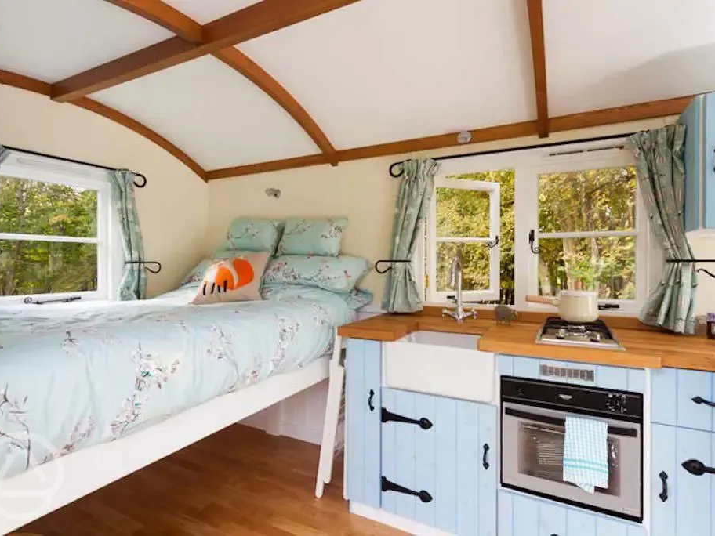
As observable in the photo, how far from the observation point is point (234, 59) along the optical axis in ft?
7.06

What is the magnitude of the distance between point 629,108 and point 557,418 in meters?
1.61

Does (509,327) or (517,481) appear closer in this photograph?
(517,481)

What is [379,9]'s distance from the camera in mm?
1830

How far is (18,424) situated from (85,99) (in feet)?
7.98

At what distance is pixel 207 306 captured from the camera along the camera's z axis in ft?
7.18

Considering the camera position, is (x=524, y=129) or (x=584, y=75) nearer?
(x=584, y=75)

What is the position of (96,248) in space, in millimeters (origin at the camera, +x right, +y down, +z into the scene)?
(-1889, -140, 2952)

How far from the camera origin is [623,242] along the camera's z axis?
2.28 metres

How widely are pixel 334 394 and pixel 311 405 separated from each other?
811 millimetres

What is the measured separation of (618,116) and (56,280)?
355 cm

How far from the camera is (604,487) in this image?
160 cm

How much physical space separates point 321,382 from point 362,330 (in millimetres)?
1005

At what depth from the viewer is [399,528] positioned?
205 centimetres

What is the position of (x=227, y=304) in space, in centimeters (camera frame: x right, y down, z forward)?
(-74, 21, 232)

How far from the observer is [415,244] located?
2.60 metres

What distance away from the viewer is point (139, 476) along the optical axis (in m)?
2.51

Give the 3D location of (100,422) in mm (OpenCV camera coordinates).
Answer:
(-785, 473, 1245)

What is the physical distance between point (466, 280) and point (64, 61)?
108 inches

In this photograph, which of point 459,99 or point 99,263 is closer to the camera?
point 459,99

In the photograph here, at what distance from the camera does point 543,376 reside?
170 centimetres

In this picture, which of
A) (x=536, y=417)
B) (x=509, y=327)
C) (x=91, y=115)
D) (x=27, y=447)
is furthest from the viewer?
(x=91, y=115)

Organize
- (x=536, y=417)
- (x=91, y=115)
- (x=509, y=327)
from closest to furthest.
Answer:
1. (x=536, y=417)
2. (x=509, y=327)
3. (x=91, y=115)
